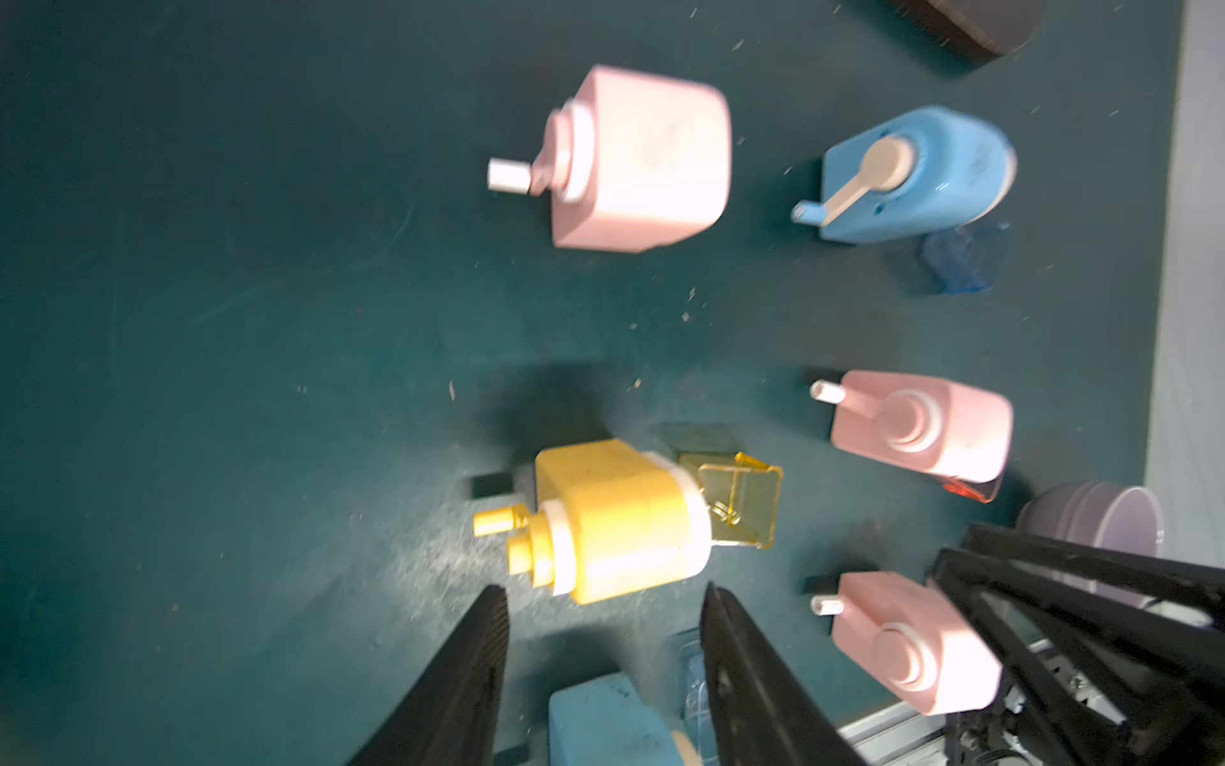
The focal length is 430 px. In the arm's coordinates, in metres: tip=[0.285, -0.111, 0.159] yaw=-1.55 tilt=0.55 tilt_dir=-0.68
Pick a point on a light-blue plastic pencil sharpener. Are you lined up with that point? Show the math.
Light-blue plastic pencil sharpener: at (920, 173)
Where the gripper would land: (506, 461)
Offset right in the picture ~ 0.212 m
Offset up in the picture ~ 0.144 m
Picture right, in the arm's axes = (cos(yaw), sin(yaw)) = (cos(-1.55), sin(-1.55)) = (0.021, -1.000)
Picture up, in the arm's axes = (-sin(yaw), cos(yaw)) = (1.000, 0.021)
Move = offset right * picture right + offset up * picture up = 0.212 * (0.021, -1.000) + 0.144 * (1.000, 0.021) = (0.148, -0.209) m
New position = tip + move = (0.285, -0.111) + (0.148, -0.209) = (0.433, -0.320) m
Length of the move = sqrt(0.148**2 + (-0.209)**2) = 0.256 m
Lined up (within 0.02 m)? 0.256 >= 0.02, so no
